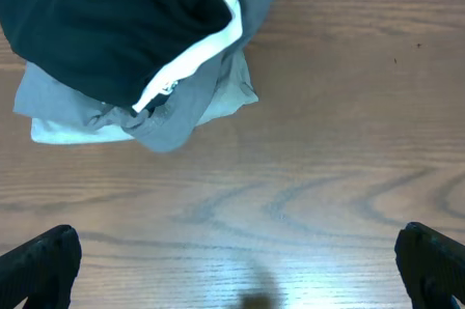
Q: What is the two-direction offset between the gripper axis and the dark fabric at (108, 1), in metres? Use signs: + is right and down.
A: (-0.111, -0.039)
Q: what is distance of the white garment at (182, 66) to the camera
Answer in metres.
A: 0.350
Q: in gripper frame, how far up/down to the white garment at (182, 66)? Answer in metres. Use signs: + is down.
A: 0.030
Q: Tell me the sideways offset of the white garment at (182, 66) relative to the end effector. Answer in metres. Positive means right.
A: -0.059
